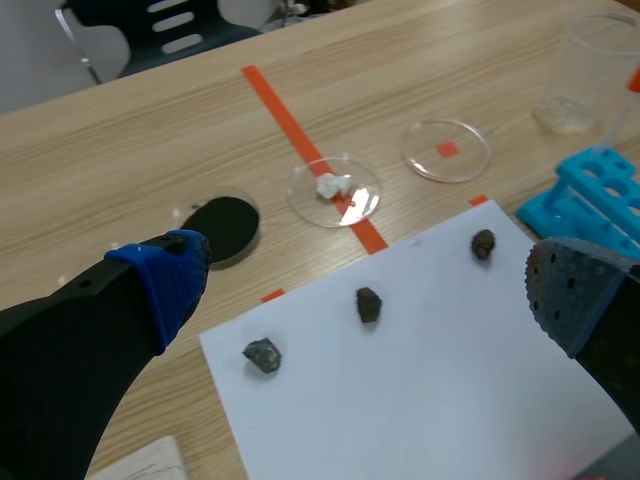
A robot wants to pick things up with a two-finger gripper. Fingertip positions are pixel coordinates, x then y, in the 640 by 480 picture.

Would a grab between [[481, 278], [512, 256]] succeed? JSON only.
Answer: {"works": false, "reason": "misses"}

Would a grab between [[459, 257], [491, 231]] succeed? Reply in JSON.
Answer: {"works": true}

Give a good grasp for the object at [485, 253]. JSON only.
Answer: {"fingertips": [[464, 258], [497, 239]]}

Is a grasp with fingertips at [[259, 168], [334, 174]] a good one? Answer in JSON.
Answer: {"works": false, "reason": "slips"}

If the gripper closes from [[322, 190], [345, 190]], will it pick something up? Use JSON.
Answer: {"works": false, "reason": "too_narrow"}

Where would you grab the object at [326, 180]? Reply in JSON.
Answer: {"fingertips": [[331, 208], [336, 173]]}

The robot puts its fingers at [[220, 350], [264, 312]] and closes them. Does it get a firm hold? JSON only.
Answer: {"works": false, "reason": "misses"}

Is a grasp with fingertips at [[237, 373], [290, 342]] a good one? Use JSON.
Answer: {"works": true}

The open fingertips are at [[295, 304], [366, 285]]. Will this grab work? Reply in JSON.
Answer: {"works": false, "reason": "slips"}

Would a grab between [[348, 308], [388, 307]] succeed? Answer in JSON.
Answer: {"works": true}

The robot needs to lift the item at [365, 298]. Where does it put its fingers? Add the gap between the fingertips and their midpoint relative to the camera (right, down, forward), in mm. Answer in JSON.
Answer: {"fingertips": [[344, 310], [392, 304]], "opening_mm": 40, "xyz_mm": [36, 49, 321]}

